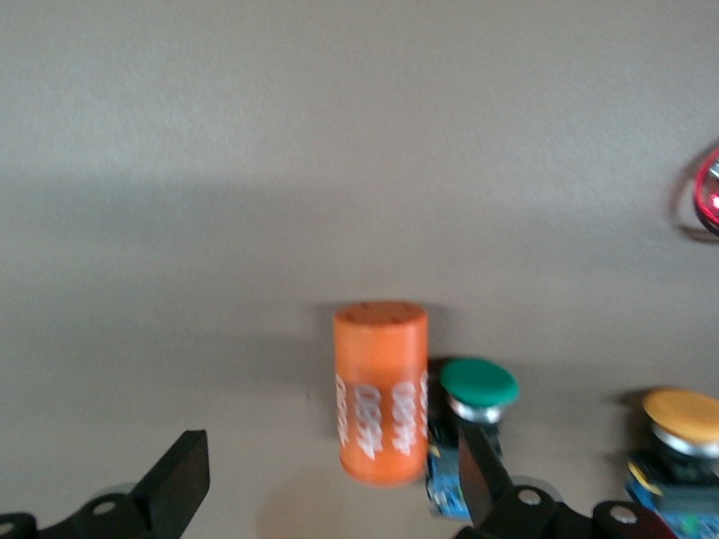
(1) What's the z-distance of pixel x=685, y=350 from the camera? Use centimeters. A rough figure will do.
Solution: 23 cm
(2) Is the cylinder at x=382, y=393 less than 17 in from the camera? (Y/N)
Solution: Y
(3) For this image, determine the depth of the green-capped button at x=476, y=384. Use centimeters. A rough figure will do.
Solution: 21 cm
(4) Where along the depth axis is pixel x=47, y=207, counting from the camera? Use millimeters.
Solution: 231 mm
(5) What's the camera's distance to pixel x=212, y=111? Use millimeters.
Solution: 216 mm
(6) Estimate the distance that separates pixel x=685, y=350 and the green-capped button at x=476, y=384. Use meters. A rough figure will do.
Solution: 0.12 m
